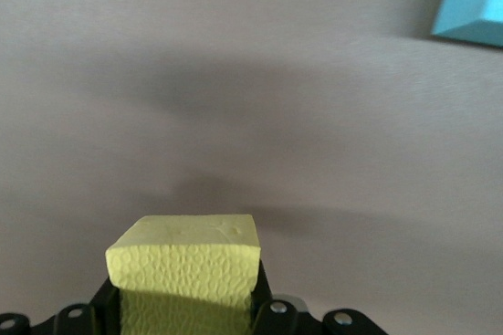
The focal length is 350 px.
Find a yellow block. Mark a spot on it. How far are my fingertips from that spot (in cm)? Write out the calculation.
Where the fingertips would meet: pixel (189, 274), depth ≈ 16.4 cm
Yellow block: pixel (183, 271), depth ≈ 12.6 cm
Ahead = object depth - fingertip depth = 12.6 - 16.4 = -3.8 cm
Right of the fingertips ≈ 0.0 cm
Down from the fingertips ≈ -1.5 cm
Total distance = √(ahead² + right² + down²) = √((-3.8)² + 0.0² + (-1.5)²) = 4.1 cm
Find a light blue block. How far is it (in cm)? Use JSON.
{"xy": [471, 9], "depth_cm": 15.1}
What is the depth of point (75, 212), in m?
0.285
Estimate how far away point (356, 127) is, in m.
0.213
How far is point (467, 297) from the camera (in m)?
0.213
